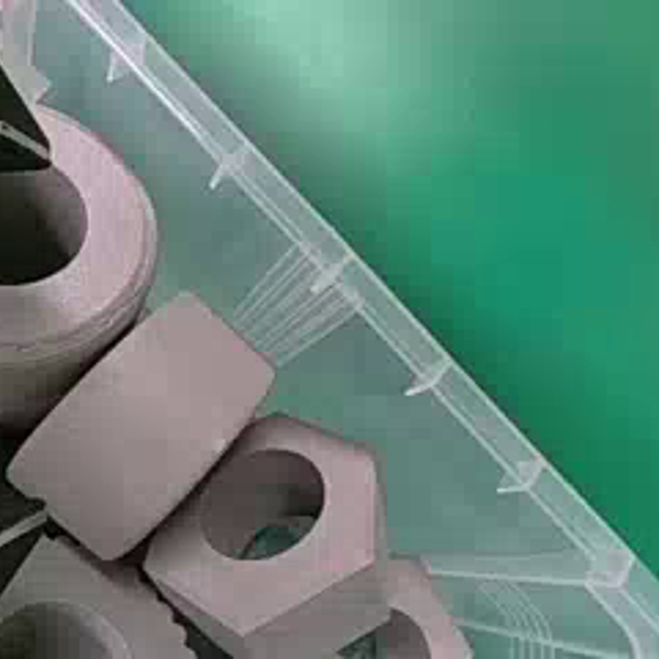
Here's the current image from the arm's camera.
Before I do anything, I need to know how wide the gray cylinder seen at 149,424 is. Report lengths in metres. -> 0.049 metres
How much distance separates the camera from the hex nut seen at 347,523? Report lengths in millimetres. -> 214 millimetres
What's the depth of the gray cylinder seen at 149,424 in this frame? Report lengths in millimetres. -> 189 millimetres
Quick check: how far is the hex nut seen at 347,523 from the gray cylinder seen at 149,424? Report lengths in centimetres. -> 8.0 centimetres
